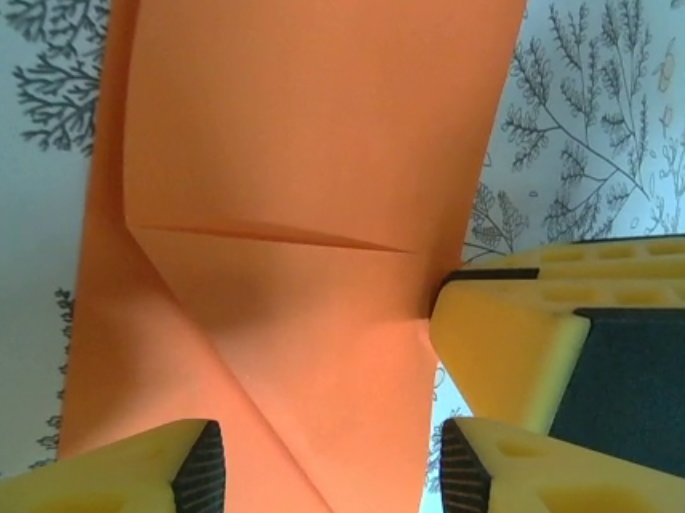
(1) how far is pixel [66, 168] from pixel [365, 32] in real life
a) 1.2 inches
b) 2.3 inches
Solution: b
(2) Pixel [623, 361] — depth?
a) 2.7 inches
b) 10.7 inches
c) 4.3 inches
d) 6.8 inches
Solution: c
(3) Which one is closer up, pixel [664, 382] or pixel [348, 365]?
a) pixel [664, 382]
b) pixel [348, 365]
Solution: a
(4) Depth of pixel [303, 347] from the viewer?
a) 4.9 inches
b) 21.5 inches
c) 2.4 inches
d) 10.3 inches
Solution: a
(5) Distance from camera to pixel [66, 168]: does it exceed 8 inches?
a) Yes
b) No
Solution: b
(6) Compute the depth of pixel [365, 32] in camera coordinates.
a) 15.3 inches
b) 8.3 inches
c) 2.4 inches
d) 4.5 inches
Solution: d
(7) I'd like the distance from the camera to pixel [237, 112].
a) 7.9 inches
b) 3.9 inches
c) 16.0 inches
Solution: b
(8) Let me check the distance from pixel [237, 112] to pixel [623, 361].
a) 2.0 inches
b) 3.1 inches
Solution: b
